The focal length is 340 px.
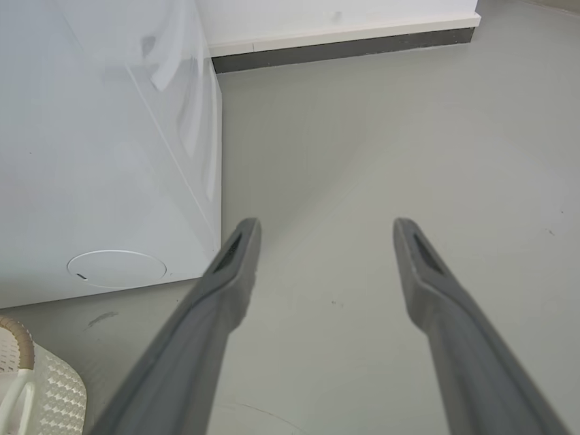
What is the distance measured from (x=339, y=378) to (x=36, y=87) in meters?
0.434

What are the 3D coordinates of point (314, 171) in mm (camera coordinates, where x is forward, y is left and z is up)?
(660, -49, 93)

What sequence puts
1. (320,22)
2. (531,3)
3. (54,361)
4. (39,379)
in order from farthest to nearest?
(531,3) > (320,22) > (54,361) > (39,379)

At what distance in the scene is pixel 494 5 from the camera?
3.252 feet

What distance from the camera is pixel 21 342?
34.8 cm

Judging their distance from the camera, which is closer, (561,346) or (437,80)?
(561,346)

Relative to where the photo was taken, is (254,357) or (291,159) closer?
(254,357)

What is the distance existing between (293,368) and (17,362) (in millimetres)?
359

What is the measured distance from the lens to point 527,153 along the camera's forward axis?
61.9 cm

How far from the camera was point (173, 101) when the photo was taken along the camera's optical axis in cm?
42.8

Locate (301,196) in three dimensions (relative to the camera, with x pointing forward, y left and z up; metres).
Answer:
(0.626, -0.023, 0.040)

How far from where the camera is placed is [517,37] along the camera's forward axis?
868 millimetres

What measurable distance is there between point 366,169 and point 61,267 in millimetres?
506

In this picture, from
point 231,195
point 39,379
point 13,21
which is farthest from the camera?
point 231,195

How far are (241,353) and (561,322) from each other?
45.3 cm

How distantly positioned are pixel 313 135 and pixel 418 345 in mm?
466

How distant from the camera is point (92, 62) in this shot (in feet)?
0.789

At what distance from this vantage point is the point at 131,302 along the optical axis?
53.6 cm

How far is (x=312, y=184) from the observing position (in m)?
0.641

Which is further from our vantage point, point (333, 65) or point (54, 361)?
point (333, 65)

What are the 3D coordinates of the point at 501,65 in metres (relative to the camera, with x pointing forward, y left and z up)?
(0.799, -0.543, 0.394)

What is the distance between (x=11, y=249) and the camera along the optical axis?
397 millimetres

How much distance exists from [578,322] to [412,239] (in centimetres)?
52.0
